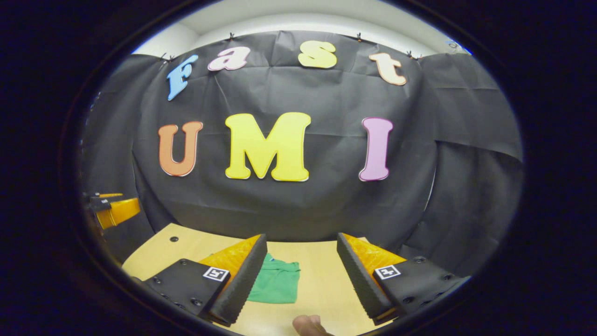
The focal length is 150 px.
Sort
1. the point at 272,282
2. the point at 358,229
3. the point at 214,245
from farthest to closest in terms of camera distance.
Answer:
the point at 358,229 > the point at 214,245 > the point at 272,282

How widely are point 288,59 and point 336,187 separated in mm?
723

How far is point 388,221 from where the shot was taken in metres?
0.637

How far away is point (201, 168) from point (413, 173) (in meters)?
1.015

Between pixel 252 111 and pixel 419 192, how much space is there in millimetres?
930

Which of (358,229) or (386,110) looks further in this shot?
(358,229)

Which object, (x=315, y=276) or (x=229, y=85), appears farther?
(x=229, y=85)

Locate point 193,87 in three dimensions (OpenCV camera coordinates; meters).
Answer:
(-0.550, -0.498, 0.512)

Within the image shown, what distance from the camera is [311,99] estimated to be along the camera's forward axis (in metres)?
0.558

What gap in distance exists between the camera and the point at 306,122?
1.855ft

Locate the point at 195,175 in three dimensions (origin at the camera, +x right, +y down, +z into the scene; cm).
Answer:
(-47.6, 2.0, 57.1)

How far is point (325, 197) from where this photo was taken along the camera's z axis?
60.3 centimetres

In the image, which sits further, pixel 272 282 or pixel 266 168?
pixel 266 168

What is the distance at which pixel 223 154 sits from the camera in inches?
22.62

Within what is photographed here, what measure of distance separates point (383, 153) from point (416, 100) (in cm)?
44.7

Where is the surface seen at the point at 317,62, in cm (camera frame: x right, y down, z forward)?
(8.7, -60.0, 54.2)

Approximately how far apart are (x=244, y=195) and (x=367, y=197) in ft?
1.764

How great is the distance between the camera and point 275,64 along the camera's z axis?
52.8cm

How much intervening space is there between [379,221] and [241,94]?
3.075 feet

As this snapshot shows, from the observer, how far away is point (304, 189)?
0.598m

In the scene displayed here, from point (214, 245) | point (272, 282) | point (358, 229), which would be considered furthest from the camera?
point (358, 229)

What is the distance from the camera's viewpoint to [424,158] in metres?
0.575

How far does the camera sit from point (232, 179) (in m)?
0.586
